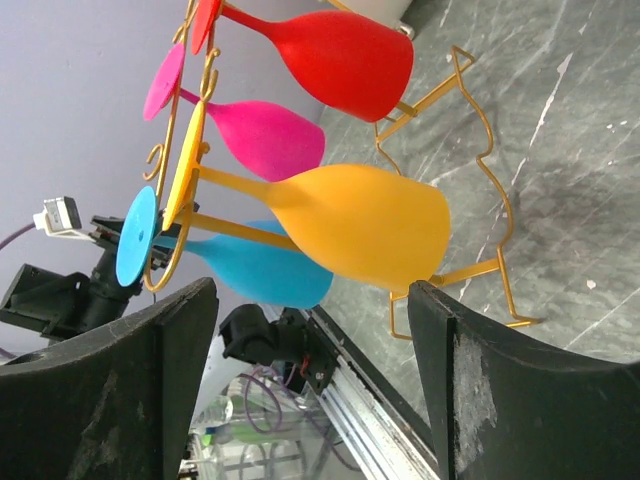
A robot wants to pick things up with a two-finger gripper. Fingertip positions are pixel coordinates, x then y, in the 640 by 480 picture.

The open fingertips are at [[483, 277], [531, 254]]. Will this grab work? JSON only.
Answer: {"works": false, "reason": "finger_hits_object"}

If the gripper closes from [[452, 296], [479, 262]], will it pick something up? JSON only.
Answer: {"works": false, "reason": "slips"}

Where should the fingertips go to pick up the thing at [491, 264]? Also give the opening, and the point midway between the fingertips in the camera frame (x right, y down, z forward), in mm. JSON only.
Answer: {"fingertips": [[486, 256], [491, 294]], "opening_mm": 41, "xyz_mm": [168, 40, 409]}

